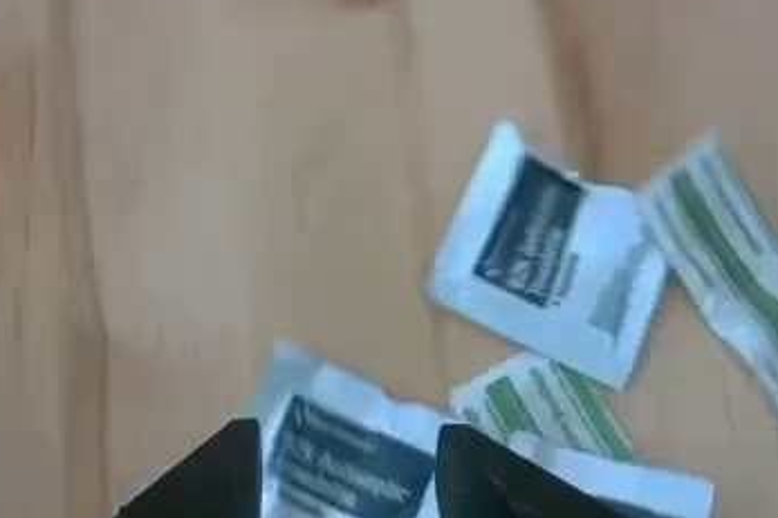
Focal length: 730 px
Looking down the gripper's axis, the fingertips are behind the green-and-white strip at x=776, y=303 by 0.085 m.
The TCP must translate sideways to align with the green-and-white strip at x=776, y=303, by 0.116 m right.
